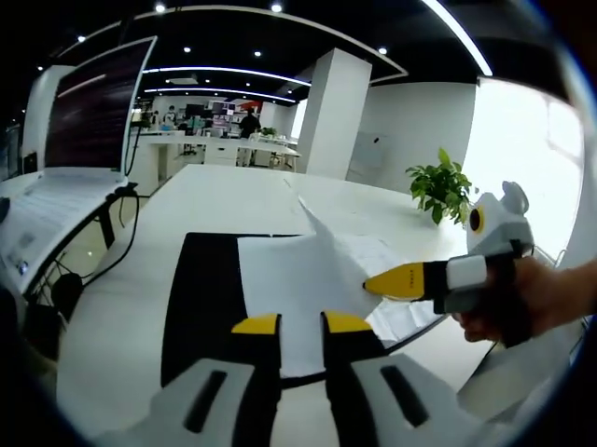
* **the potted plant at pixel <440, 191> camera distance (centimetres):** 74
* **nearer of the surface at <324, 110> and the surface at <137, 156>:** surface at <137, 156>
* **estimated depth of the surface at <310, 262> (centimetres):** 36
